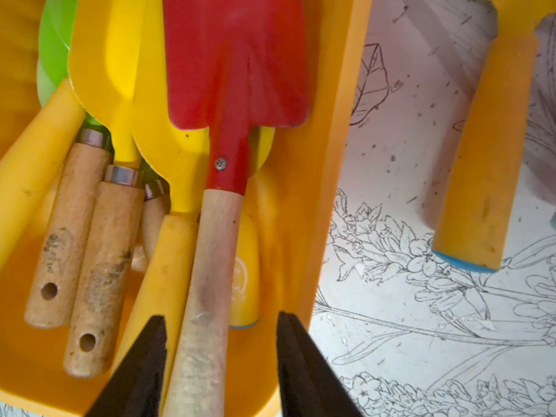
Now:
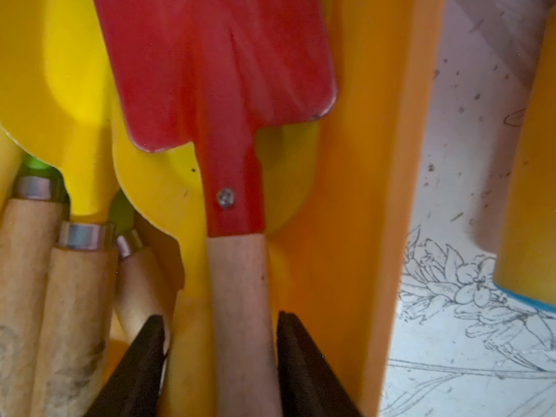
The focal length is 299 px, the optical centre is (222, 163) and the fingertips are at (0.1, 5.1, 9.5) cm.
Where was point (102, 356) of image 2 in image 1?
[128, 262]
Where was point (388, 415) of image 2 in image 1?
[346, 361]
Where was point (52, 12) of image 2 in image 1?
[113, 21]
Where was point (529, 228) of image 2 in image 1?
[456, 204]
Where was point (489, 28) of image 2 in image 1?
[444, 53]
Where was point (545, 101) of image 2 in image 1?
[477, 111]
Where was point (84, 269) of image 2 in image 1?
[121, 197]
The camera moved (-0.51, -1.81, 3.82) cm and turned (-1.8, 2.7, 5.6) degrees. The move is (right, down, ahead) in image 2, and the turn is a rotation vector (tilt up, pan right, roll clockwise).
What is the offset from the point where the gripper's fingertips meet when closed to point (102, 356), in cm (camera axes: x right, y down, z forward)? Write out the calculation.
In image 1: (128, 262)
Lens distortion: small
Without the rotation = (128, 262) rotated by (1.8, -2.7, -5.6) degrees = (123, 263)
Disparity in y = 263 - 356 = -93 px
Pixels from centre = 263 - 163 = 100 px
Depth = (focal length * move down - pixels from centre * move ahead) / disparity = (299 * (-1.81) - 100 * 3.82) / (-93) = (-541.19 - 382) / (-93) = -923.19 / (-93) = 9.9 cm
Right of the camera: about -4.0 cm
Down from the camera: about 6.0 cm
Offset = (right, down, depth) - fingertips = (-4.0, 6.0, 9.9) - (0.1, 5.1, 9.5) = (-4.1, 0.9, 0.4) cm
Between the fingers? maybe
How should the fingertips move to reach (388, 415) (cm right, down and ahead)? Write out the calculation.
In image 1: (346, 361)
Lens distortion: small
Without the rotation = (346, 361) rotated by (1.8, -2.7, -5.6) degrees = (345, 332)
Disparity in y = 332 - 415 = -83 px
Pixels from centre = 332 - 163 = 169 px
Depth = (focal length * move down - pixels from centre * move ahead) / disparity = (299 * (-1.81) - 169 * 3.82) / (-83) = (-541.19 - 645.58) / (-83) = -1186.77 / (-83) = 14.3 cm
Right of the camera: about 8.0 cm
Down from the camera: about 11.3 cm
Offset = (right, down, depth) - fingertips = (8.0, 11.3, 14.3) - (0.1, 5.1, 9.5) = (7.9, 6.2, 4.8) cm
Between the fingers? no
